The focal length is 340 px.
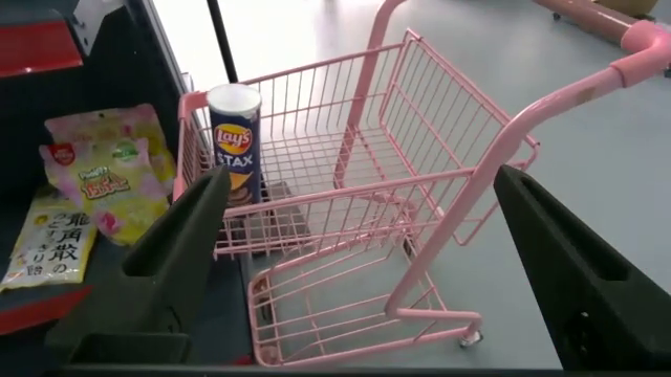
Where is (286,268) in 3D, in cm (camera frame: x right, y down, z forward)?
(-15.4, 26.2, 113.5)

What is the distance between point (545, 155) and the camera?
1666mm

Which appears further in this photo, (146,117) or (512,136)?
(146,117)

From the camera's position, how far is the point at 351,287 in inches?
44.67

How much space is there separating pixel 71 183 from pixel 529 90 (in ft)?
7.97

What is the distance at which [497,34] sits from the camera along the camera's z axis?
2.69 meters

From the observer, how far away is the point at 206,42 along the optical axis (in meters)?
2.28

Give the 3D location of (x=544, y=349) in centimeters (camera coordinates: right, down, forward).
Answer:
(64.1, 48.5, 103.6)

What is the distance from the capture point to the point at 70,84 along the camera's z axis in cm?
64.4

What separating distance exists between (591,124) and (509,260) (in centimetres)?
116.0

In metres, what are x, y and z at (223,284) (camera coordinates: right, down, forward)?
(-0.320, 0.278, 1.002)

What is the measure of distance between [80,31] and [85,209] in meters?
0.35

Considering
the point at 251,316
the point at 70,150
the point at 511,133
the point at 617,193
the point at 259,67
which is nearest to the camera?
the point at 511,133

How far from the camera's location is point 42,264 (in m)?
0.60

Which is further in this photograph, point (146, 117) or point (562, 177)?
point (562, 177)

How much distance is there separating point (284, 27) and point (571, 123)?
205.8cm

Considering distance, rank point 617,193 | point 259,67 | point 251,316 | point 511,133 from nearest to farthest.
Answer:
point 511,133 → point 251,316 → point 617,193 → point 259,67

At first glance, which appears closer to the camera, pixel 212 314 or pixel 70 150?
pixel 70 150

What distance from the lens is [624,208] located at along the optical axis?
1.46 metres

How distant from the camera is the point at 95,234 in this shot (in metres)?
0.66

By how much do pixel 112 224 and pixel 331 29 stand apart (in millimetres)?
2476

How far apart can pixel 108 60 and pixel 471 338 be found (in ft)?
3.73

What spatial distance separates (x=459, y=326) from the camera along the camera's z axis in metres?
1.03
